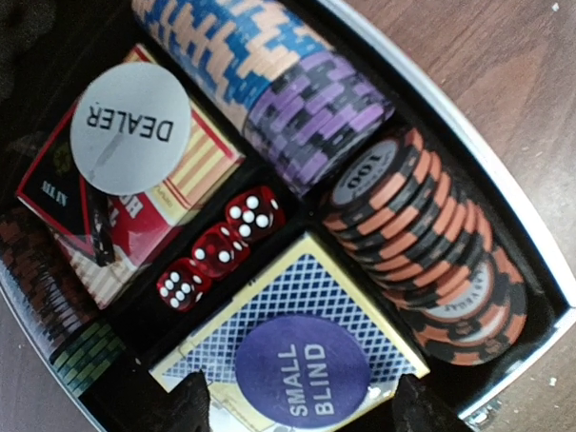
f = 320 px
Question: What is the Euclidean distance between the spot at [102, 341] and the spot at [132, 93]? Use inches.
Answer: Around 4.0 inches, point to point.

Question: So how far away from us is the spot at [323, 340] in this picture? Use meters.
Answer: Approximately 0.097 meters.

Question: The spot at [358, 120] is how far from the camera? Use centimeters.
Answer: 7.5 centimeters, roughly.

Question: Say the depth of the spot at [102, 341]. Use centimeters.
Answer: 11.5 centimeters from the camera.

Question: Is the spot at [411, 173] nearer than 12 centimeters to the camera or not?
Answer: Yes

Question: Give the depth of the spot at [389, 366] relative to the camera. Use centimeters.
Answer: Depth: 9.6 centimeters.

